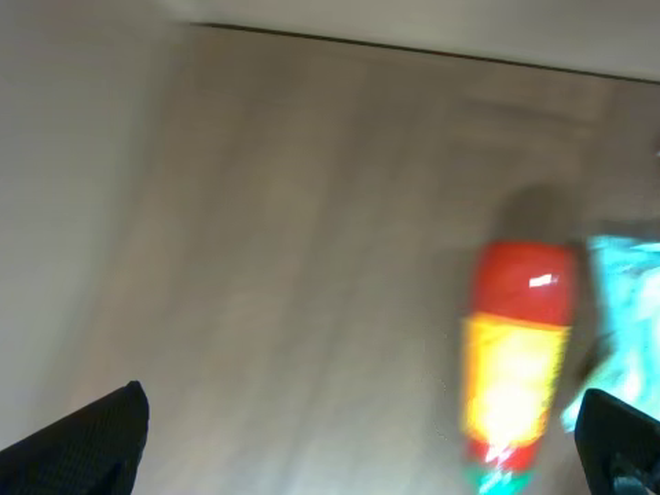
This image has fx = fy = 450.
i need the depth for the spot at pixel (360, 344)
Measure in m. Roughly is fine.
The spot at pixel (360, 344) sits about 0.35 m away.
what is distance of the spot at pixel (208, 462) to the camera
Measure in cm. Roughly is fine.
The spot at pixel (208, 462) sits about 38 cm away.
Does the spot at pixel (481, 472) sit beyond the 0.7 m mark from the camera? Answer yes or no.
No.
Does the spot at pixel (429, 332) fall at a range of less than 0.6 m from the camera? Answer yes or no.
Yes.
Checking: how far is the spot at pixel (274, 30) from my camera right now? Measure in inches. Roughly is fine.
Depth: 17 in.
